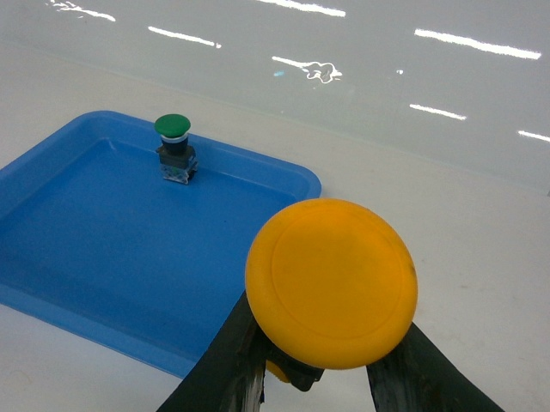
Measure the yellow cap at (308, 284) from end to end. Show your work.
True span ≈ 3.6 cm
Edges: (246, 284), (416, 284)
Span in pixels = 416 − 246 = 170 px
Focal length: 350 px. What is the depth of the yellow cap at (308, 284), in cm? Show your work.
Depth = focal length × true span ÷ span in pixels = 350 × 3.6 ÷ 170 = 7.4 cm
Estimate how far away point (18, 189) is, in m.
0.371
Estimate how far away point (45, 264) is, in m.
0.326
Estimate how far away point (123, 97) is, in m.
0.542
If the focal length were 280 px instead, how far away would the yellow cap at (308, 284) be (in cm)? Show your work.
Depth = focal length × true span ÷ span in pixels = 280 × 3.6 ÷ 170 = 5.9 cm
